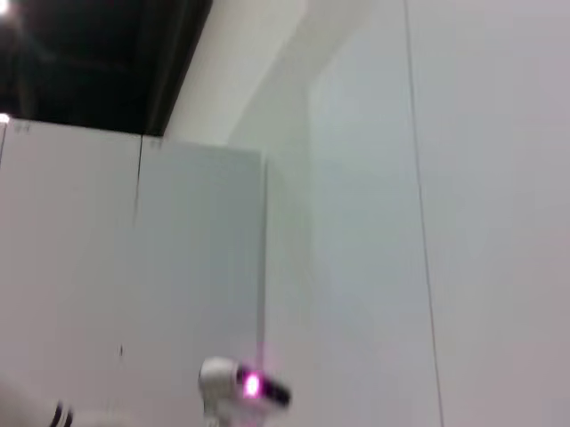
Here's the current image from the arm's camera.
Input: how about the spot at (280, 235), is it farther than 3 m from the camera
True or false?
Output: False
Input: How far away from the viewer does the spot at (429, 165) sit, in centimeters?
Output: 80.8 cm
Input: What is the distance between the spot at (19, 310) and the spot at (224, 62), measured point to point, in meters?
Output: 1.255 m
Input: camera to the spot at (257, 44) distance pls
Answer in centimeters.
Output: 176.1 cm
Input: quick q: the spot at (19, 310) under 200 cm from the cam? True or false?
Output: True
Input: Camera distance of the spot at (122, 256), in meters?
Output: 1.452 m
